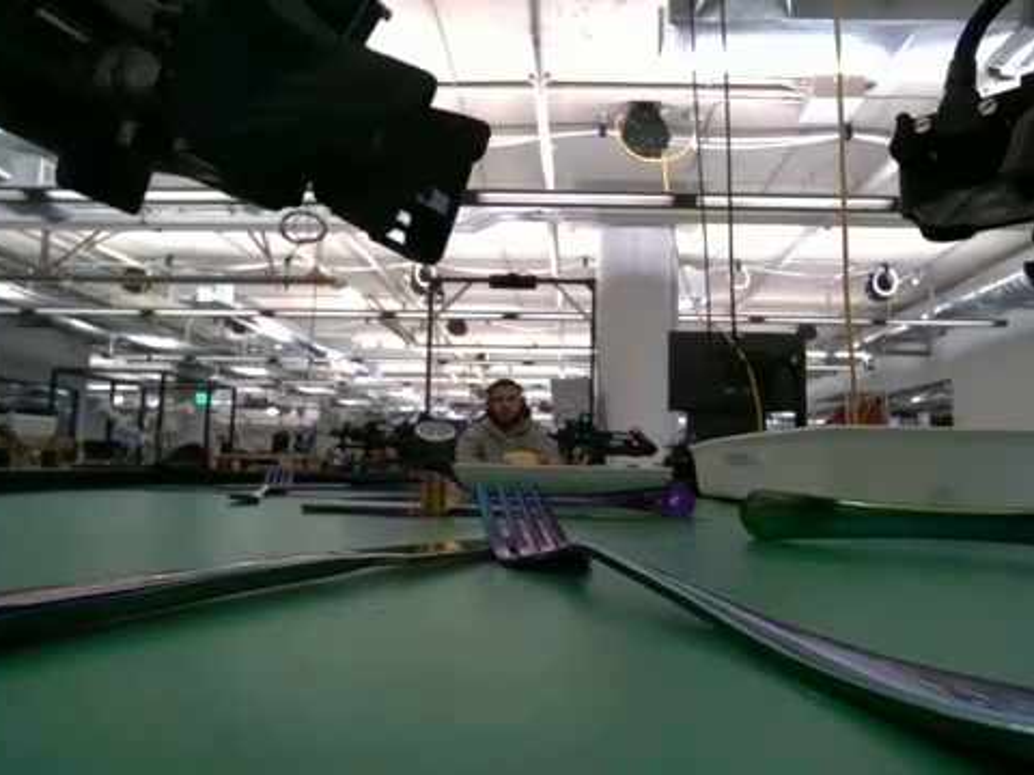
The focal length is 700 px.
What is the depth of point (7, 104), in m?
0.303
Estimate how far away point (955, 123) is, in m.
0.216
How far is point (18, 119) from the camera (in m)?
0.312
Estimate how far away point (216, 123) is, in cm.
21.6
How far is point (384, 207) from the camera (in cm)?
26.2
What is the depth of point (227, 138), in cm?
21.5
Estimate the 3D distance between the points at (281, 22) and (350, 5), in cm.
7.8
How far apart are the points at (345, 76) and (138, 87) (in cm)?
10.9
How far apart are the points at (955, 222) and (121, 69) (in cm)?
31.9
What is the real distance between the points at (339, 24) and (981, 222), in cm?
25.8
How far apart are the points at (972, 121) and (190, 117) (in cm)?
23.6
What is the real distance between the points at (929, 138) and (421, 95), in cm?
15.7
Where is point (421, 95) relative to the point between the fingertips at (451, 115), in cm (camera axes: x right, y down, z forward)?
-0.7, -0.1, -1.2
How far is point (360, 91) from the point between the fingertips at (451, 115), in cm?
2.7
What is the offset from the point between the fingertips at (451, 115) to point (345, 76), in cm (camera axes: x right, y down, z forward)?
-3.0, -0.9, -0.6
